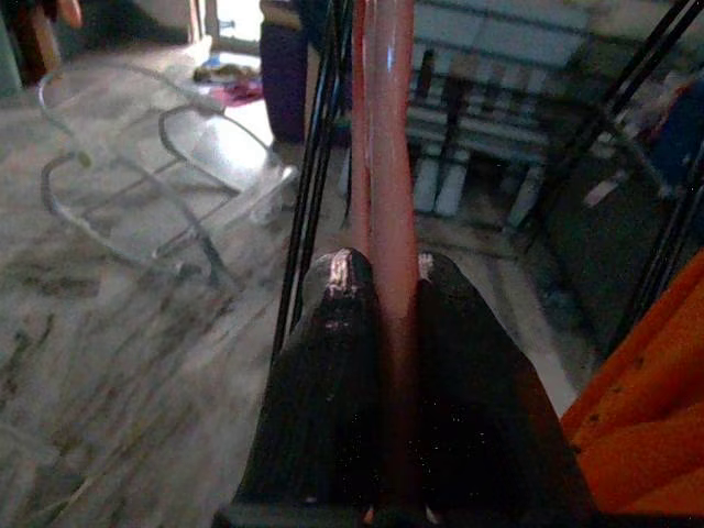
<question>How far does the spot at pixel (150, 508) lie from the point of view of this shot? Report lengths in millimetres.</question>
<answer>about 712 mm</answer>
<question>I'm trying to tell which is farther from the camera, the spot at pixel (77, 498) or the spot at pixel (190, 207).</question>
<answer>the spot at pixel (190, 207)</answer>
<question>Between the spot at pixel (634, 88) and the spot at pixel (190, 207), how far is it? Report lengths in millimetres.</question>
<answer>about 1138 mm</answer>
<question>i need the depth for the spot at pixel (151, 475)
Report lengths in millimetres.</question>
<answer>about 748 mm</answer>
<question>What's the range from the camera to the spot at pixel (199, 286)? Report lengths in millimetres.</question>
<answer>about 1078 mm</answer>
